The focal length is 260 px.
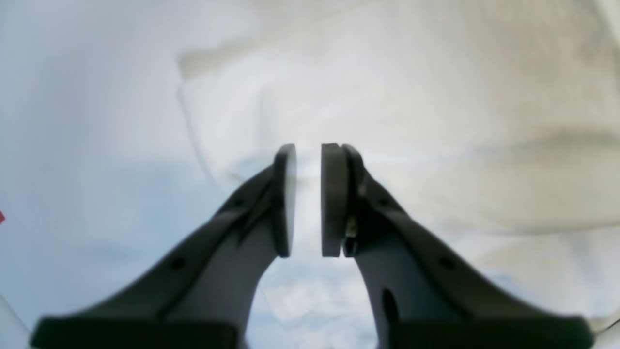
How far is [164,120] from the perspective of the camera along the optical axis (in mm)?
181

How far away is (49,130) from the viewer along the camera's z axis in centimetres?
21.9

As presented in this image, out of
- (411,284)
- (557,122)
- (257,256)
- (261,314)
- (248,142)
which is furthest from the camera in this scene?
(261,314)

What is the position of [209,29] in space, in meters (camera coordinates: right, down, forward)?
(-0.060, -0.083, 0.147)

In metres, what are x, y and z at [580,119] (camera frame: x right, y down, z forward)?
(0.120, -0.026, 0.117)

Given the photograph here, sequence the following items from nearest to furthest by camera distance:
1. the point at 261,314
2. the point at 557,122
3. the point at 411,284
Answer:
the point at 411,284
the point at 557,122
the point at 261,314

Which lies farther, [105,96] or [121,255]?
[121,255]

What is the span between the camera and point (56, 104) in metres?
0.205

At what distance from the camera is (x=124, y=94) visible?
0.182 meters

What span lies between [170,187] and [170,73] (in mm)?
86

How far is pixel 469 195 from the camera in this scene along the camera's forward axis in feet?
0.474

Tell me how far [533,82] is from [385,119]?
0.066 m

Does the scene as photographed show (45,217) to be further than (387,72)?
Yes

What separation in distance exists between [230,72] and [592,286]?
243mm

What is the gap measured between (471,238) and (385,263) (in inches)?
4.13

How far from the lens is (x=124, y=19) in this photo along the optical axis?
15.9 centimetres

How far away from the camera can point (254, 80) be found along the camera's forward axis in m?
0.152

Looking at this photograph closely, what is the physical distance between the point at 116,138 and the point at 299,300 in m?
0.191

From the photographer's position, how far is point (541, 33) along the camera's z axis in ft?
0.362

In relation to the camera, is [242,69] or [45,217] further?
[45,217]

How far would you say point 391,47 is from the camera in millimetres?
127

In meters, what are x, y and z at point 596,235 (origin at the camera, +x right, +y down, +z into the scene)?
(0.150, 0.031, 0.137)

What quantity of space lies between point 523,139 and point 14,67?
0.353 m
